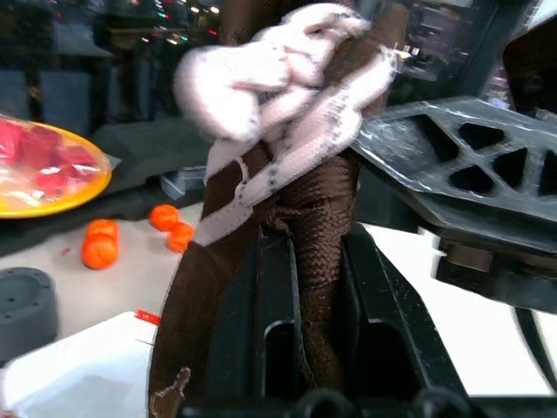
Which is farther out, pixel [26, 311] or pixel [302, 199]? Pixel [26, 311].
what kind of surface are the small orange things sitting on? they're sitting on a light-colored, flat tabletop.
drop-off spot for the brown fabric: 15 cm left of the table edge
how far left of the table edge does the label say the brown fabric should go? the label says it should go 15 cm left of the table edge.
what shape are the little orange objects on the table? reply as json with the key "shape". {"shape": "round"}
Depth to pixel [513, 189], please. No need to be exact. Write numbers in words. Eight centimetres.
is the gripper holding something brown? yes, it is
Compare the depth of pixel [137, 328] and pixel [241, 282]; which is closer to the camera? Pixel [241, 282].
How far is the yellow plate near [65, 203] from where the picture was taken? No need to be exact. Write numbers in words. Thirty-six centimetres.
